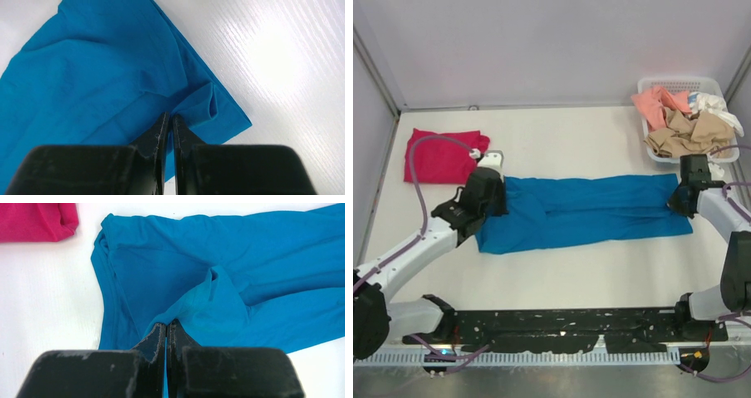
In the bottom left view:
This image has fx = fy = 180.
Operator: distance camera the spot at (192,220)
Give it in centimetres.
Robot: 24.9
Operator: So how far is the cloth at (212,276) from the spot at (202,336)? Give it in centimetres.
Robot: 7.8
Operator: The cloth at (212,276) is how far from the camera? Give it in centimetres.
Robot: 21.7
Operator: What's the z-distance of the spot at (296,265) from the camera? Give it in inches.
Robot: 10.9
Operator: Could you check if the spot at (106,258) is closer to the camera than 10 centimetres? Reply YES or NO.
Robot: NO.
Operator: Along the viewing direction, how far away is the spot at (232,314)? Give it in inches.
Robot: 9.1
